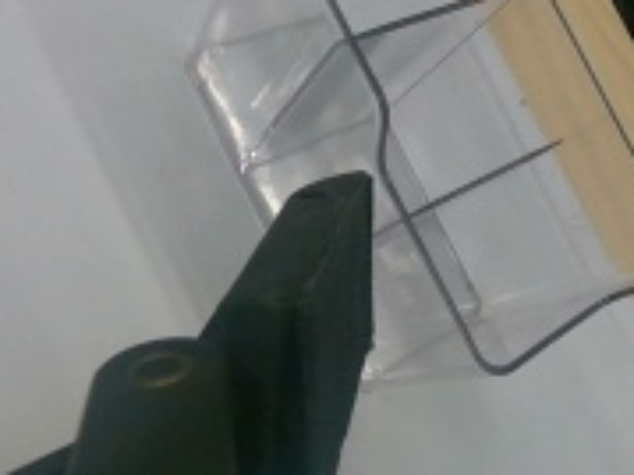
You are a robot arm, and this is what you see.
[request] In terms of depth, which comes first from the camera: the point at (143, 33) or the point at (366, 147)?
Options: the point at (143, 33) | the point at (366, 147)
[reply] the point at (366, 147)
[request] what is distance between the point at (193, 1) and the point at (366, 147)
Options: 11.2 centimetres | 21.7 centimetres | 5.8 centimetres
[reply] 11.2 centimetres
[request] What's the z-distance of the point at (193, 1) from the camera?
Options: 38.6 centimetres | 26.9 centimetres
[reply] 26.9 centimetres
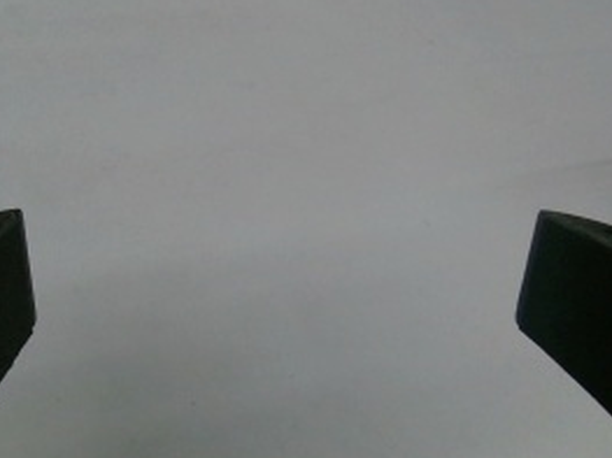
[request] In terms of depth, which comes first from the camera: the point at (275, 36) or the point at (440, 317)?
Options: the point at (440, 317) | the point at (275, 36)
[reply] the point at (440, 317)
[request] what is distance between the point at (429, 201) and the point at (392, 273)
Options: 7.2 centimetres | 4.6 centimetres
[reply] 4.6 centimetres
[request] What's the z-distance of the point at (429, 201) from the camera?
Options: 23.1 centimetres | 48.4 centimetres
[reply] 23.1 centimetres
